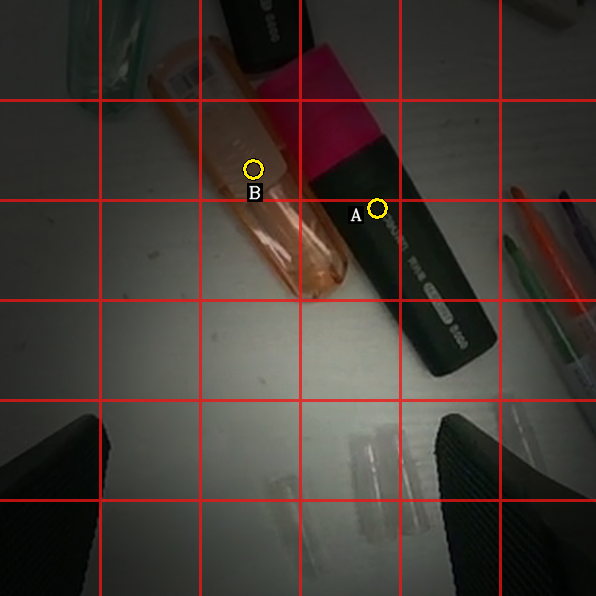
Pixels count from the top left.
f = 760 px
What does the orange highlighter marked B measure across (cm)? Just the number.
2.3
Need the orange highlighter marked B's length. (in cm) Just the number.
8.6
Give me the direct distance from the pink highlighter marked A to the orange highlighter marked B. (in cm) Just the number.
3.9
